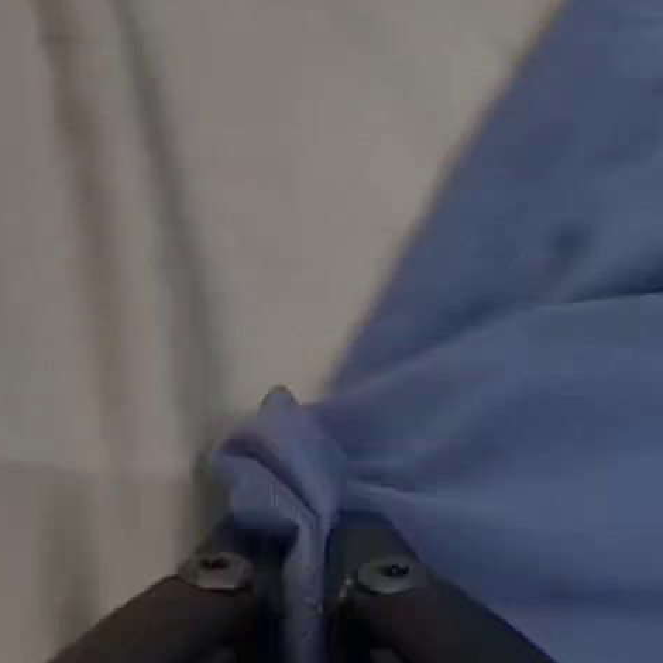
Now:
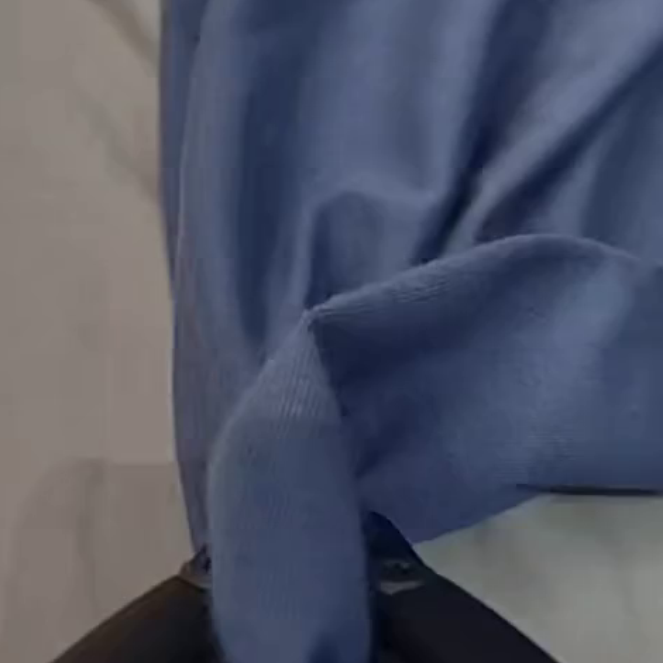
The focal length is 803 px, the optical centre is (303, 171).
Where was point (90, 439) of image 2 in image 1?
out of view
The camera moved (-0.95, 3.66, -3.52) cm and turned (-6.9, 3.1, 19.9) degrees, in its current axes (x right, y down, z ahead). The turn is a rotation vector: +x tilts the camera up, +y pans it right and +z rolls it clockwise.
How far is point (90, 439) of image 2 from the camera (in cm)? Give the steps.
Same point in image 1: out of view, so can't triangulate
Depth ≈ 13.3 cm
